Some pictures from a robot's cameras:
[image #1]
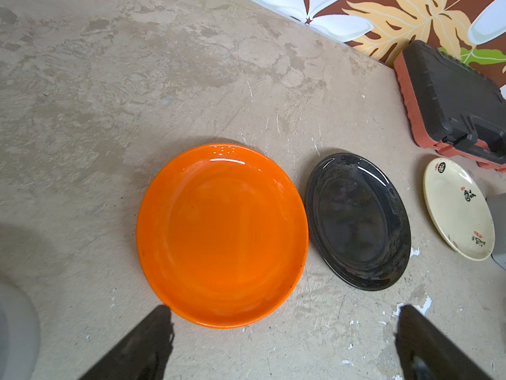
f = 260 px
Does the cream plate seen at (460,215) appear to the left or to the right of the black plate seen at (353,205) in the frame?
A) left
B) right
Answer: B
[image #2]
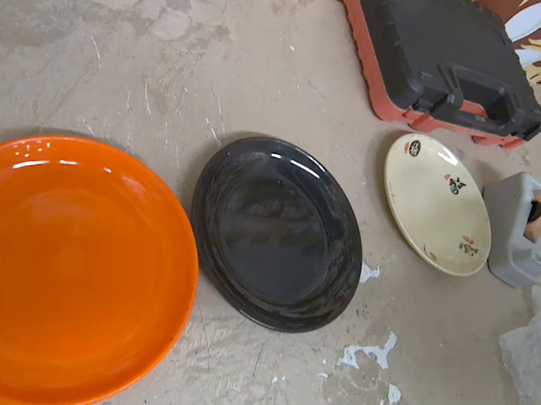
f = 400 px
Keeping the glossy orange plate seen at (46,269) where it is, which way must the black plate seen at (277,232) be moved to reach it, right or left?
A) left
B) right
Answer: A
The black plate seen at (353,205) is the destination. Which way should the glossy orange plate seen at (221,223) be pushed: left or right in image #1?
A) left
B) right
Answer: B
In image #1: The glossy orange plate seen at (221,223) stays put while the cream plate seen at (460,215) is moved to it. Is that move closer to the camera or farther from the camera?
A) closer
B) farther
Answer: A
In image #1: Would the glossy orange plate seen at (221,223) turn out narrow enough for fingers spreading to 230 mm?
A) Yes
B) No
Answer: A
